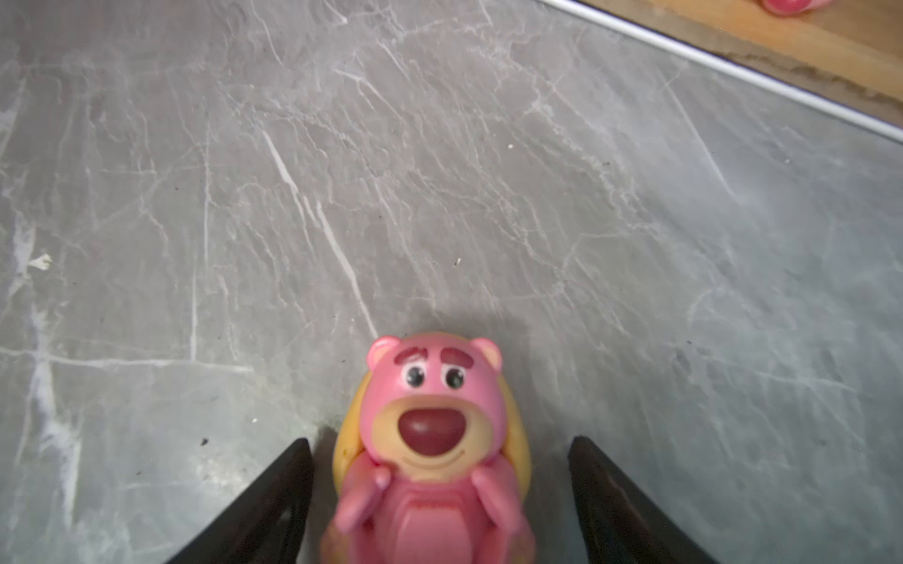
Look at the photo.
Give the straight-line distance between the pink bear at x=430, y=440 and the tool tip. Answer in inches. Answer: 1.0 inches
